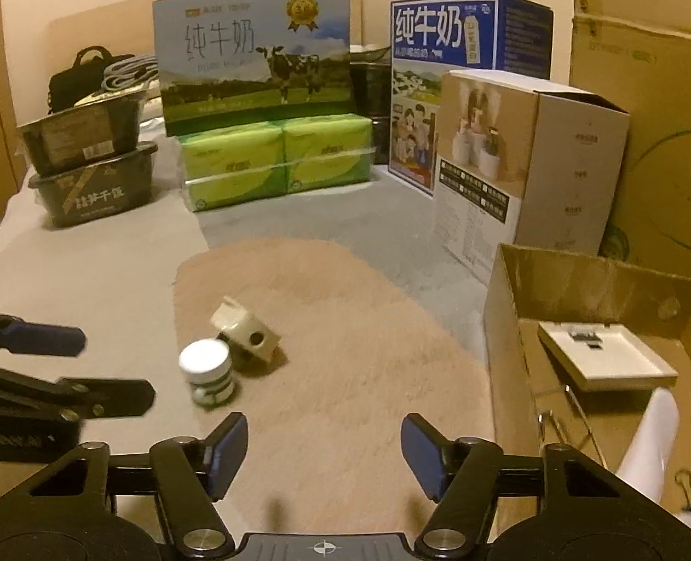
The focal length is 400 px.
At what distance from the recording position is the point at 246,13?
0.452m

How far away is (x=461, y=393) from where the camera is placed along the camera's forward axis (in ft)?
0.831

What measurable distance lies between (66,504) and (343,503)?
162 mm

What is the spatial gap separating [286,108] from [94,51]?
1.206 m

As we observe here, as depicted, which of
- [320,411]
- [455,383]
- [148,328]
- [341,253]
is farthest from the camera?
[341,253]

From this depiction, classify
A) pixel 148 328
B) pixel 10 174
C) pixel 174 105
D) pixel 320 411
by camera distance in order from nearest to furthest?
1. pixel 320 411
2. pixel 148 328
3. pixel 174 105
4. pixel 10 174

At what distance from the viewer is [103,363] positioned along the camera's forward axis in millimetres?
268

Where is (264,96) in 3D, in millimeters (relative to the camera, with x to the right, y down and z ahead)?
(-109, -260, 524)

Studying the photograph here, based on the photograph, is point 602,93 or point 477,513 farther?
point 602,93

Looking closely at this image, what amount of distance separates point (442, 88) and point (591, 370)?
28.2 cm

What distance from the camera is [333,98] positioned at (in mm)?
565

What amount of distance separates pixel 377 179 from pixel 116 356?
44.5cm

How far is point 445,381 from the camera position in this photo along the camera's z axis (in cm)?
26.2

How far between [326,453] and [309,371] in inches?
2.66

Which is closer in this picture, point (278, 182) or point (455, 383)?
point (455, 383)

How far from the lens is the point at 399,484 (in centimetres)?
19.7

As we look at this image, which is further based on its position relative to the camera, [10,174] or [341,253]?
[10,174]

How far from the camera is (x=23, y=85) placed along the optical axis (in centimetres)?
109.5

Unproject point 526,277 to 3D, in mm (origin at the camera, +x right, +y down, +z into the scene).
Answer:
(139, -5, 295)

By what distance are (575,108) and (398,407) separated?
0.265m

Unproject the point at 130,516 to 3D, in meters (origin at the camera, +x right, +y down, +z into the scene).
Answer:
(-0.104, 0.112, 0.154)

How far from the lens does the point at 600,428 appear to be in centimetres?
21.9

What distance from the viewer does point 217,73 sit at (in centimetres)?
48.1
